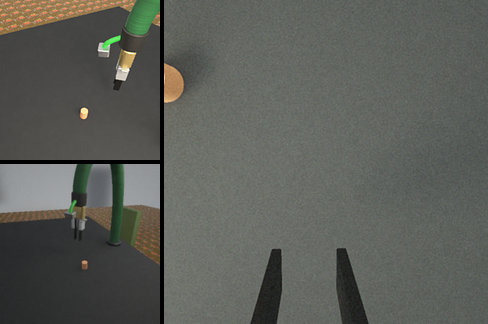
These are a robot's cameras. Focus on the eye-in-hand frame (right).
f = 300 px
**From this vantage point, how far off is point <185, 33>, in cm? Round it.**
20 cm.

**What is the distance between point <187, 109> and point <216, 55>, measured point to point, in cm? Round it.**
4 cm.

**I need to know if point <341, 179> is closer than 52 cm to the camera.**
Yes.

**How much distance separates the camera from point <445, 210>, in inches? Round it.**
9 in.

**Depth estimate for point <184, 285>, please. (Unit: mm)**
222 mm.

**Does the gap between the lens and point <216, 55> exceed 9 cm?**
Yes.

